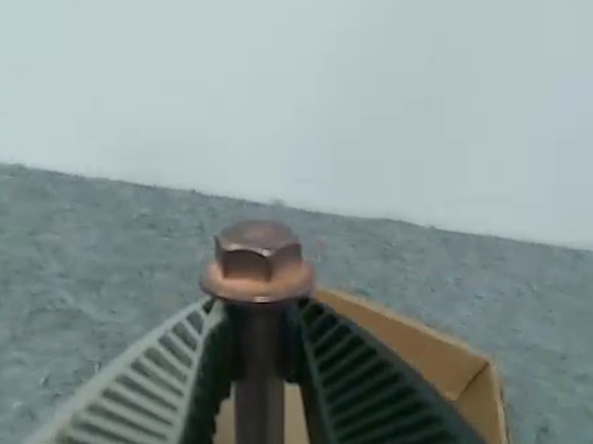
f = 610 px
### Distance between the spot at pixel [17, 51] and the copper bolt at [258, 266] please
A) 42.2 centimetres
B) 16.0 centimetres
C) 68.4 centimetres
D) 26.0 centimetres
A) 42.2 centimetres

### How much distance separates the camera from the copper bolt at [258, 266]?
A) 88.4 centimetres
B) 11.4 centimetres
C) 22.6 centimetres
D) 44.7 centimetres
B) 11.4 centimetres

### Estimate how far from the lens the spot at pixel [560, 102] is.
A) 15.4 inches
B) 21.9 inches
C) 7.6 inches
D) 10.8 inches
B) 21.9 inches

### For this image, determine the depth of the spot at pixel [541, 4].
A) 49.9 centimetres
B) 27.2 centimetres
A) 49.9 centimetres

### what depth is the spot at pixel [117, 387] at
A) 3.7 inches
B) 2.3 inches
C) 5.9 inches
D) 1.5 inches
A) 3.7 inches

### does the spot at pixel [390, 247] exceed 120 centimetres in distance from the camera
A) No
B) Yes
A) No

